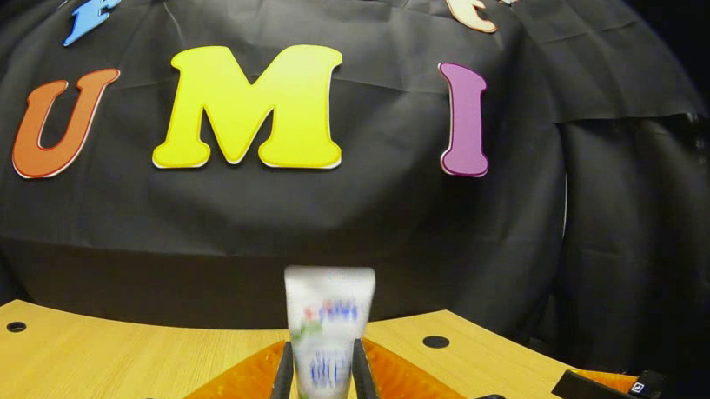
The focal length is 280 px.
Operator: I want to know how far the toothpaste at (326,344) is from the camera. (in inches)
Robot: around 4.4 in
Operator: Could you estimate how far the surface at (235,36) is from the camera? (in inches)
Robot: around 17.5 in
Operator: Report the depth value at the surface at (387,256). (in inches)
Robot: around 20.7 in
